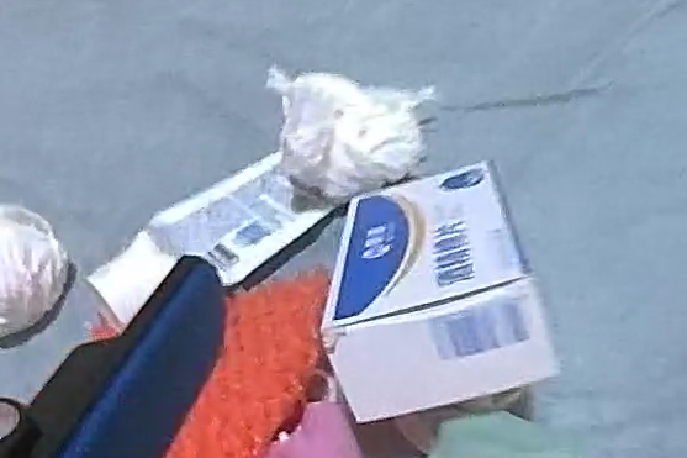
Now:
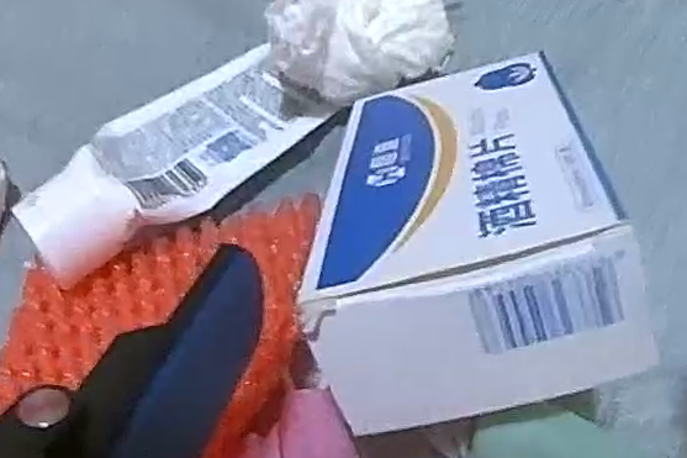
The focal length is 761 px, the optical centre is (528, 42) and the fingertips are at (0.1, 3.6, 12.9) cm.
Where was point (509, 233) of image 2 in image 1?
[457, 283]
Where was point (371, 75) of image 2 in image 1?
[362, 179]
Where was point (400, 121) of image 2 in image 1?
[385, 213]
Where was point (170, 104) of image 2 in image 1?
[205, 200]
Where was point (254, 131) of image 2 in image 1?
[272, 221]
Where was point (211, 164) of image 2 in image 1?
[241, 247]
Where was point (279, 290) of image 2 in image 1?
[301, 333]
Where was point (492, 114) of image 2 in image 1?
[450, 207]
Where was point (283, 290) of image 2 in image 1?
[303, 332]
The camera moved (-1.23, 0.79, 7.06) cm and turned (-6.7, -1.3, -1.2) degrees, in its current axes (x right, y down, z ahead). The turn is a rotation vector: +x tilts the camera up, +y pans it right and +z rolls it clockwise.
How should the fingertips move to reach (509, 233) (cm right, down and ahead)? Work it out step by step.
Same point in image 1: (457, 283)
Lens distortion: too large to triangulate
Estimated depth: about 12.0 cm
Right of the camera = (x - centre x) * depth / focal length = (509 - 528) * 12.0 / 761 = -0.3 cm
Down from the camera = (y - centre y) * depth / focal length = (233 - 42) * 12.0 / 761 = 3.0 cm
From the fingertips = (right, down, depth) - fingertips = (-0.3, 3.0, 12.0) - (0.1, 3.6, 12.9) = (-0.4, -0.6, -0.9) cm
Between the fingers? yes
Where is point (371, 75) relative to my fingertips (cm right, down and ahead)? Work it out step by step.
Same point in image 1: (362, 179)
Lens distortion: too large to triangulate
Estimated depth: about 23.0 cm
Right of the camera = (x - centre x) * depth / focal length = (371 - 528) * 23.0 / 761 = -4.7 cm
Down from the camera = (y - centre y) * depth / focal length = (75 - 42) * 23.0 / 761 = 1.0 cm
From the fingertips = (right, down, depth) - fingertips = (-4.7, 1.0, 23.0) - (0.1, 3.6, 12.9) = (-4.8, -2.6, 10.1) cm
Between the fingers? no
